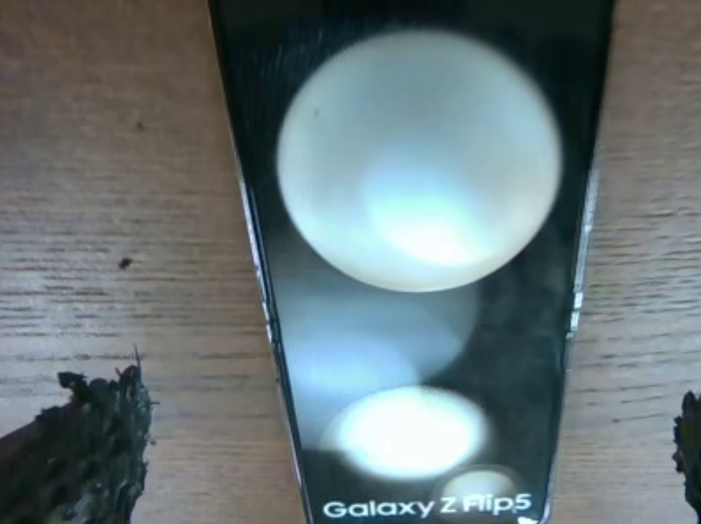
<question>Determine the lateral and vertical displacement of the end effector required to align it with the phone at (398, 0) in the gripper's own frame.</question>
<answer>It's 4mm left and 62mm up.</answer>
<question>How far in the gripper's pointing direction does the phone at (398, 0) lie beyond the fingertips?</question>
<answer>41mm from the fingertips.</answer>
